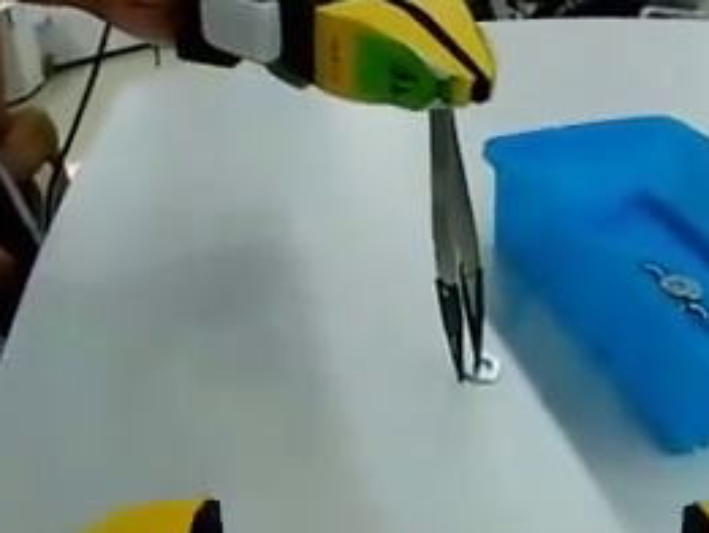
sensor-to-point <669, 96> distance - 45.6 centimeters
sensor-to-washer at <479, 371> distance - 21.7 centimeters
sensor-to-point <264, 444> distance - 20.0 centimeters
